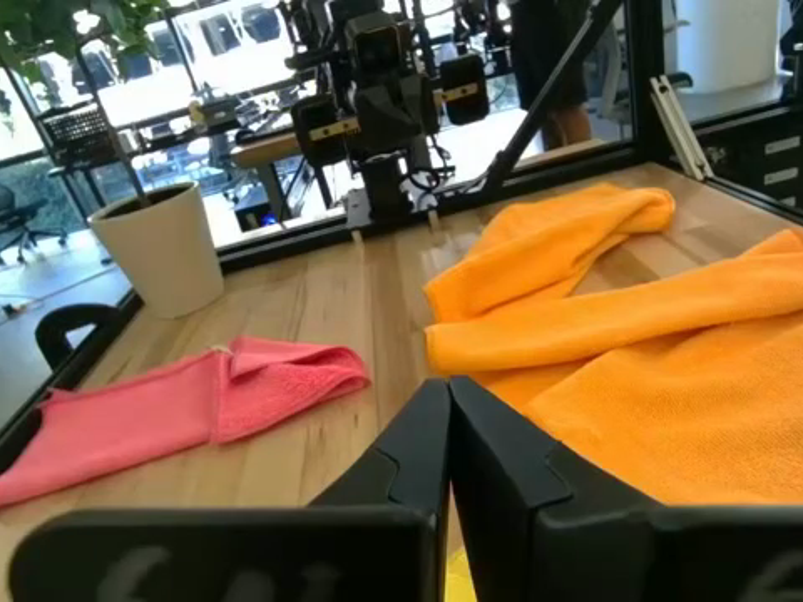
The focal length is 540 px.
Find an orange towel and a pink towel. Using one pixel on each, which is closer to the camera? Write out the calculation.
Orange towel: pixel (725, 378), depth ~ 32.1 cm
Pink towel: pixel (214, 398), depth ~ 44.8 cm
Compare the depths: 32.1 < 44.8
Answer: orange towel
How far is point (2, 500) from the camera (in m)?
0.41
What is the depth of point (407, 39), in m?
0.52
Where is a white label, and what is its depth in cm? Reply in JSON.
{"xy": [792, 142], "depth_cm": 78.0}
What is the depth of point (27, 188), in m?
4.60
